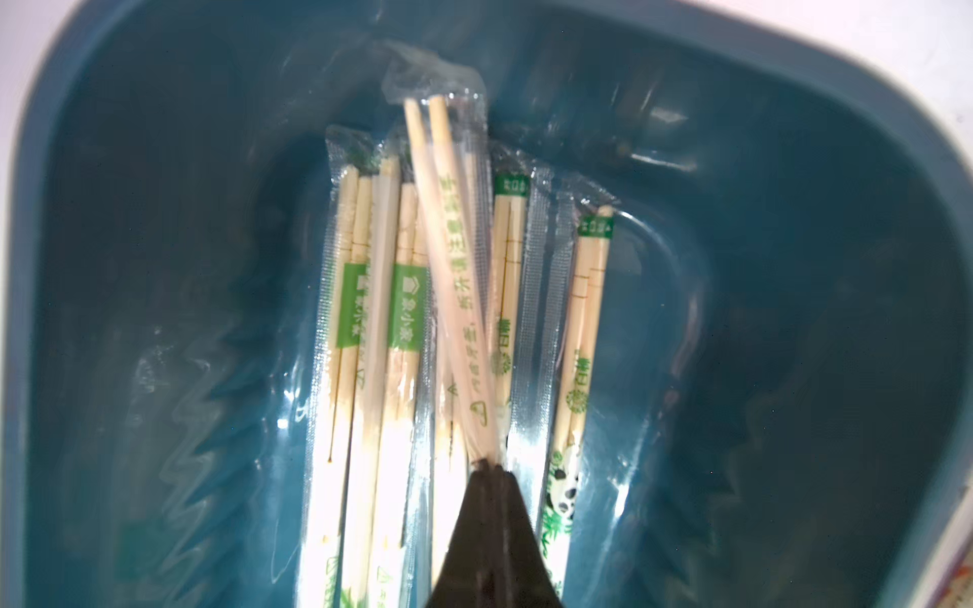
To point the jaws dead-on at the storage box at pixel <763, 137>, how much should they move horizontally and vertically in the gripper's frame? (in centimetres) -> Move the gripper 5.1 centimetres to the right and 8.5 centimetres up.
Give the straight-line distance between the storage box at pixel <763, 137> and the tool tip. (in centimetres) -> It's 9.9 centimetres.
